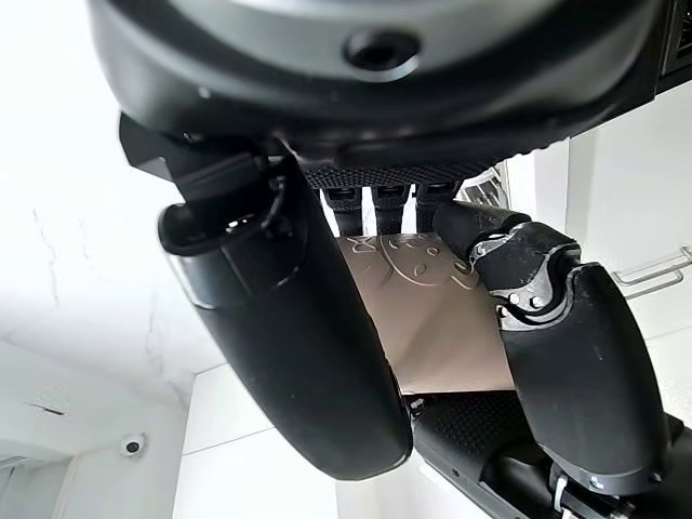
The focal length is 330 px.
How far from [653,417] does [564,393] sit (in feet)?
0.073

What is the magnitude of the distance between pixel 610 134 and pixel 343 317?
1.567ft

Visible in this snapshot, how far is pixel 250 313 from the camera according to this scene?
0.061m

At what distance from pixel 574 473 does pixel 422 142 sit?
11.9 cm

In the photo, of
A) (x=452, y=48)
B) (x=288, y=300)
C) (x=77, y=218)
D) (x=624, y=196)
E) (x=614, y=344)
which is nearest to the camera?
(x=452, y=48)

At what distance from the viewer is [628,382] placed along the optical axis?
3.64 inches

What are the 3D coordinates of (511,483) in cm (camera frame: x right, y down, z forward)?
(6.7, 8.6, 13.0)

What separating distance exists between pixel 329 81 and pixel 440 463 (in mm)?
164

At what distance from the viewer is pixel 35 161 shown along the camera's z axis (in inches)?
30.07

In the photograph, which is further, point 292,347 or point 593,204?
point 593,204

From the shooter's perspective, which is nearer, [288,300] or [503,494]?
[288,300]

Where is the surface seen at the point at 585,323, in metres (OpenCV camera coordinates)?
(0.071, 0.016, 0.096)

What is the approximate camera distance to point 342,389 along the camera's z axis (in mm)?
74

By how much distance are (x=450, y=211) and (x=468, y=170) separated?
0.040 meters

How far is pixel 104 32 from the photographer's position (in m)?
0.040

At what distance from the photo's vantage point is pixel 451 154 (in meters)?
0.057

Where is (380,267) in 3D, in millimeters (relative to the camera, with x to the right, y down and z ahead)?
(13, -1, 117)

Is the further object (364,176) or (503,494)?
(503,494)

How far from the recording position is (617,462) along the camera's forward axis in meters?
0.097

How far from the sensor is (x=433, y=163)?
62 mm

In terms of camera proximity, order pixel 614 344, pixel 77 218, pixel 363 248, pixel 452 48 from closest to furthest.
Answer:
1. pixel 452 48
2. pixel 614 344
3. pixel 363 248
4. pixel 77 218

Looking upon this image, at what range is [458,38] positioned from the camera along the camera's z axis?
40 mm

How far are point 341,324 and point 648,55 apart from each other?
0.217ft
